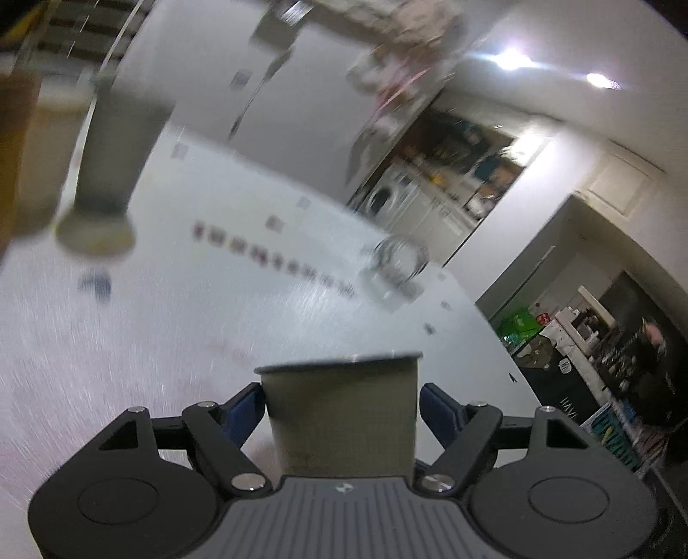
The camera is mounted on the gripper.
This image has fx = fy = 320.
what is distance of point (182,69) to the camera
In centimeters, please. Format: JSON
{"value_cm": 75.7}
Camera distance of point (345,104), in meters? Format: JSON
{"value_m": 1.010}
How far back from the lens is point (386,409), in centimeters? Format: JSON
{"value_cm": 12.3}
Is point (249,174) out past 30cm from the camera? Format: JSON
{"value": true}
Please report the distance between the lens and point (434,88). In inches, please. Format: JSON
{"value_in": 40.2}
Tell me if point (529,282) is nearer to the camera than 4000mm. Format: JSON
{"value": true}
